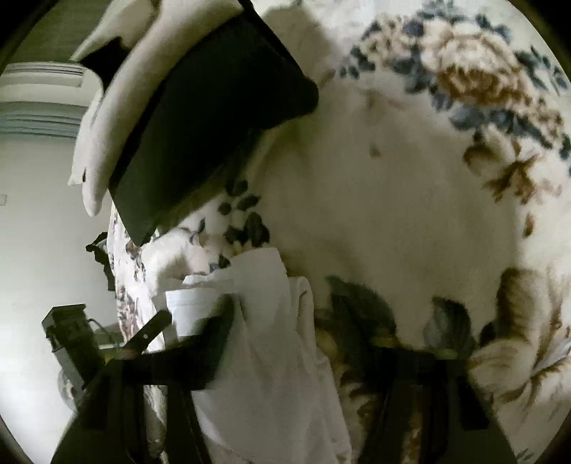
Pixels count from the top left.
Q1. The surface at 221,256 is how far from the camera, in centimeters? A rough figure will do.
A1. 19 centimeters.

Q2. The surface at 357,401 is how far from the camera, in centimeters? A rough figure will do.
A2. 11 centimeters.

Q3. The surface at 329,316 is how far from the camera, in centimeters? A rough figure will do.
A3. 13 centimeters.

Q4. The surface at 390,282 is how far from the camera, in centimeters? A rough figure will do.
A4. 11 centimeters.

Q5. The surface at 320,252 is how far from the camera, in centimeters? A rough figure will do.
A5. 13 centimeters.

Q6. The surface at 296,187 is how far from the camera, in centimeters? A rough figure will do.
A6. 15 centimeters.

